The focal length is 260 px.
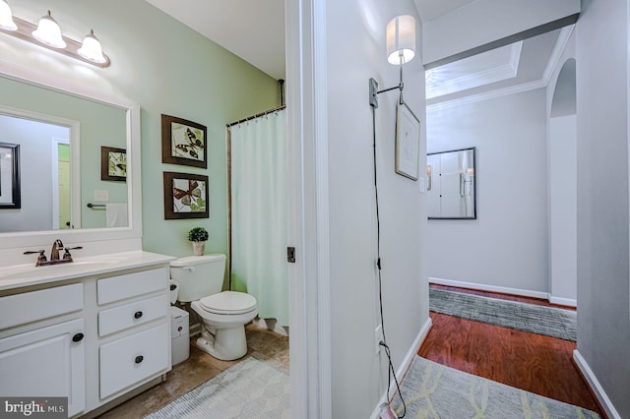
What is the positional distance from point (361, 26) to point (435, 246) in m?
3.13

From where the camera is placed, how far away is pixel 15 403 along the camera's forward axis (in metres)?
1.06

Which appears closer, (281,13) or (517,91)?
(281,13)

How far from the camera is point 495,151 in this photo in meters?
3.13

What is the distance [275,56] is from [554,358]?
11.2 feet

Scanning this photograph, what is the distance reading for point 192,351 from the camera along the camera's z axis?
1.94m

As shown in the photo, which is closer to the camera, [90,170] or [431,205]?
[90,170]

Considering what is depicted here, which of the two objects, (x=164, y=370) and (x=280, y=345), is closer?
(x=164, y=370)

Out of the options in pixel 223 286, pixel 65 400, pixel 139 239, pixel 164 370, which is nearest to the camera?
pixel 65 400

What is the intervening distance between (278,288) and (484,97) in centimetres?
334

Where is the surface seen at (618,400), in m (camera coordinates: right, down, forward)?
(1.42, 0.90, 1.20)

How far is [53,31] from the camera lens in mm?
1465

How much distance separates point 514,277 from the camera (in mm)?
3041

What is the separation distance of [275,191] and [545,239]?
305 cm

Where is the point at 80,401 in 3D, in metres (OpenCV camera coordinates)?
(-1.11, 0.91, 1.21)

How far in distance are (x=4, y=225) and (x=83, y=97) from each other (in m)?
0.87

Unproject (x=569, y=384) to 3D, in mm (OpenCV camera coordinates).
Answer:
(1531, 1051, 1543)

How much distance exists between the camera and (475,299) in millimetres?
2941

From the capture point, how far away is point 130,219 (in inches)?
71.9

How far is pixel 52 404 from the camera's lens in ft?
3.77

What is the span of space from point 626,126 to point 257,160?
219 cm

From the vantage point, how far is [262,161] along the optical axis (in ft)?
7.29

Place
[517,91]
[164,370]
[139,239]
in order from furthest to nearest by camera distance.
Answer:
[517,91] → [139,239] → [164,370]
